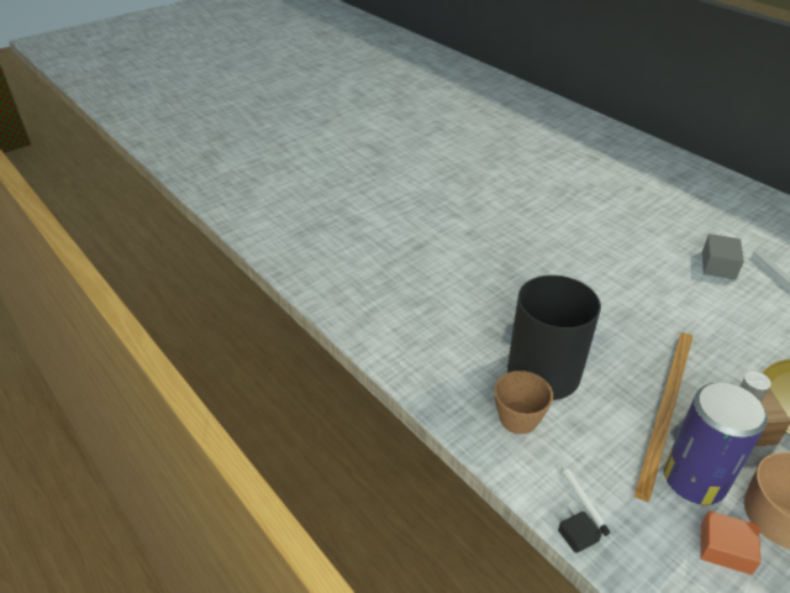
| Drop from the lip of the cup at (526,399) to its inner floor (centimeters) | 4 cm |
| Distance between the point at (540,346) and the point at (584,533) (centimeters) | 20 cm |
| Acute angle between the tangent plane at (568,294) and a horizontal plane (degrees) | 90 deg |
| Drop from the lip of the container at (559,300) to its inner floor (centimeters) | 12 cm |
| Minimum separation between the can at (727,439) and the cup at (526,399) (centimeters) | 13 cm |
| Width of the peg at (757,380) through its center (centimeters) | 3 cm |
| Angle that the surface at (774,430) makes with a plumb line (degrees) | 0 deg |
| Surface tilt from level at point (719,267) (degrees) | 90 deg |
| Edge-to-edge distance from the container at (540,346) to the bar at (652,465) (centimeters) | 9 cm |
